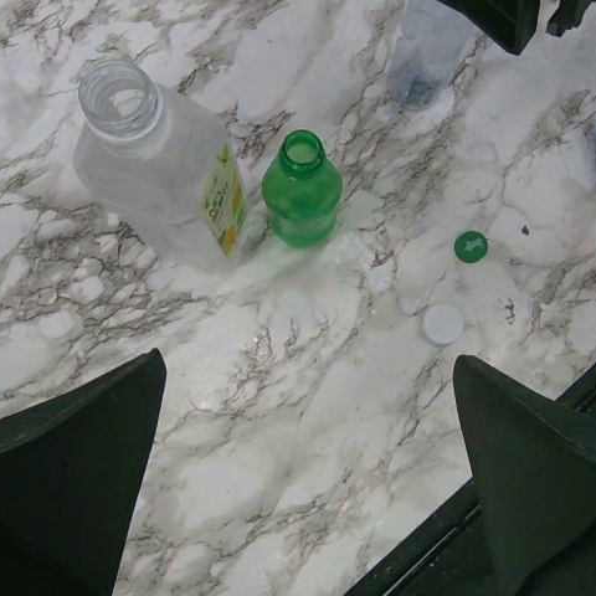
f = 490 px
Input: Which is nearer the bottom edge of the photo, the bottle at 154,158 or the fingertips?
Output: The fingertips.
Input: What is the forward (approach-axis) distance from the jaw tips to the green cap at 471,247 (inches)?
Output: 10.1 inches.
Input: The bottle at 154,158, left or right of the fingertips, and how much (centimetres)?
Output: Left: 9.0 centimetres.
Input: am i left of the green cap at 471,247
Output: Yes.
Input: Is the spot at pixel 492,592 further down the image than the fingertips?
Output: Yes.
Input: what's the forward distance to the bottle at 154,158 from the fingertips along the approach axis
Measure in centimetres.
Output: 15.0 centimetres.
